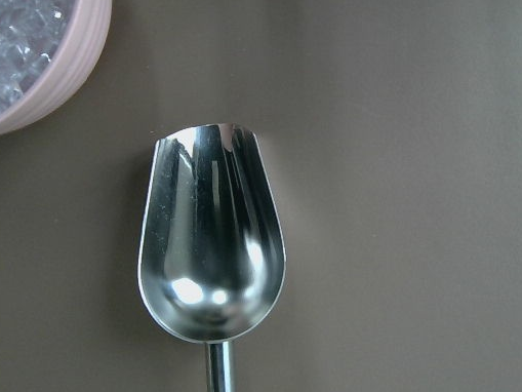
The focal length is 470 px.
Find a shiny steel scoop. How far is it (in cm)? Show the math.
Position in the image: (212, 267)
Opposite edges: (138, 281), (280, 291)
Span in the image = sqrt((280 - 138)^2 + (291 - 281)^2) = 142 px
True span: about 9.4 cm
Depth = focal length * true span / span in the image = 470 * 9.4 / 142 = 31.1 cm
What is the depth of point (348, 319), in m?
0.34
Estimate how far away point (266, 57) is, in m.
0.34
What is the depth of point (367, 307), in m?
0.34
